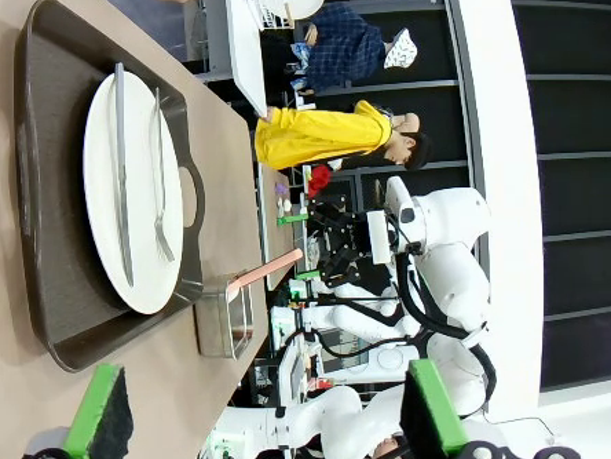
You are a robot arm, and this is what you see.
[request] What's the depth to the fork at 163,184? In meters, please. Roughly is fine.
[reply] About 0.58 m.
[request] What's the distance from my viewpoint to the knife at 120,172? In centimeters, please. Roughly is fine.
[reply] About 46 cm.
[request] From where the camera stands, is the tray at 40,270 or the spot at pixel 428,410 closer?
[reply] The spot at pixel 428,410.
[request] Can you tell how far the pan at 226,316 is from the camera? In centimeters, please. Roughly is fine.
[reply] About 71 cm.
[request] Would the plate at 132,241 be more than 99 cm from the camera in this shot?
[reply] No.
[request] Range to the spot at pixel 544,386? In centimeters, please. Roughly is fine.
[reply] About 449 cm.
